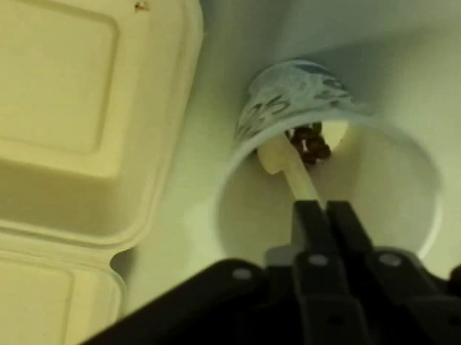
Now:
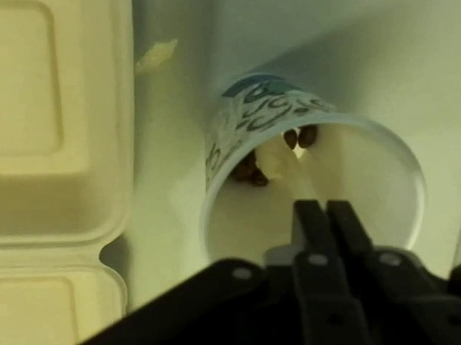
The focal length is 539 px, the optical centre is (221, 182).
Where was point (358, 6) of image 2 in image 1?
[400, 84]
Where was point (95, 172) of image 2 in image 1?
[122, 180]
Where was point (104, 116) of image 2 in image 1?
[146, 135]
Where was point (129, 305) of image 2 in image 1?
[122, 309]
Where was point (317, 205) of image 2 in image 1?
on the gripper
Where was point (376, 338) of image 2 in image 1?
on the gripper
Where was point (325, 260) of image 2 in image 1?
on the gripper
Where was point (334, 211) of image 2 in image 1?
on the gripper
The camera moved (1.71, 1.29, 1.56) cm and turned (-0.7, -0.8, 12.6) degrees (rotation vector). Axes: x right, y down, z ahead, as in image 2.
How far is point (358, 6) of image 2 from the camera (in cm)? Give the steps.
Match in image 1: (400, 84)
Lens distortion: small
Corrected for the turn = (400, 84) rotated by (0.7, 0.8, -12.6) degrees = (382, 39)
Shift in y = 39 - 6 = 33 px
Pixels from centre = 39 - 182 = -143 px
Depth = (focal length * move down - pixels from centre * move ahead) / shift = (539 * 1.29 - (-143) * 1.56) / 33 = (695.31 - (-223.08)) / 33 = 918.39 / 33 = 27.8 cm
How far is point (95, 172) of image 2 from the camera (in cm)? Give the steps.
Match in image 1: (122, 180)
Lens distortion: small
Corrected for the turn = (122, 180) rotated by (0.7, 0.8, -12.6) degrees = (131, 194)
Shift in x = 131 - 95 = 36 px
Pixels from centre = 131 - 221 = -90 px
Depth = (focal length * move right - pixels from centre * move ahead) / shift = (539 * 1.71 - (-90) * 1.56) / 36 = (921.69 - (-140.4)) / 36 = 1062.09 / 36 = 29.5 cm
